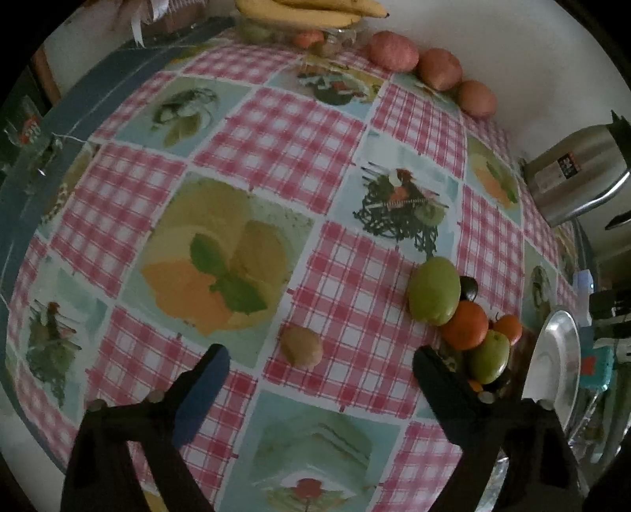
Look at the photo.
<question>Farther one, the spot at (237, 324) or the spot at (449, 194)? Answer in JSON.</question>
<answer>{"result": "spot at (449, 194)"}</answer>
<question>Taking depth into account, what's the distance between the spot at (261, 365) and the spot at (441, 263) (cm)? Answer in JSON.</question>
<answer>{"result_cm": 14.2}</answer>
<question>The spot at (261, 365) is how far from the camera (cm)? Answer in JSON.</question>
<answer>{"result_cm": 14.8}</answer>
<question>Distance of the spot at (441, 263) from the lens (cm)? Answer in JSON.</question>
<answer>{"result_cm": 15.8}</answer>
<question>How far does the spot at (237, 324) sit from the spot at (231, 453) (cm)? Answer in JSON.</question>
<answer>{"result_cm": 9.4}</answer>
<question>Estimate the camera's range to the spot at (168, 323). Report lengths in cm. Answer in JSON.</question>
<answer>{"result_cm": 13.9}</answer>
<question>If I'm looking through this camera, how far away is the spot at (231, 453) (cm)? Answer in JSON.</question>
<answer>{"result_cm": 12.6}</answer>
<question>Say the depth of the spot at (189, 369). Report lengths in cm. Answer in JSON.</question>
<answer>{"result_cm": 13.6}</answer>
